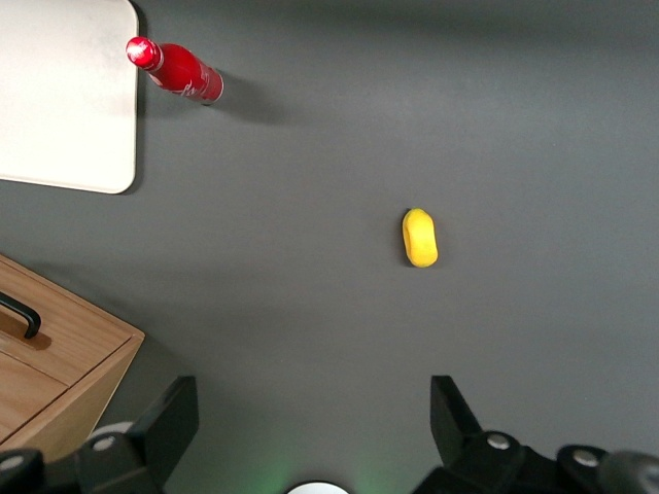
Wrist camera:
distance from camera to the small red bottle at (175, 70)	411mm
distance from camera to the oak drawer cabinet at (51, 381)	453mm
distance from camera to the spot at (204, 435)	666mm
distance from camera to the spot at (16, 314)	497mm
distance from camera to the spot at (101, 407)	600mm
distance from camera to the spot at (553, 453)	681mm
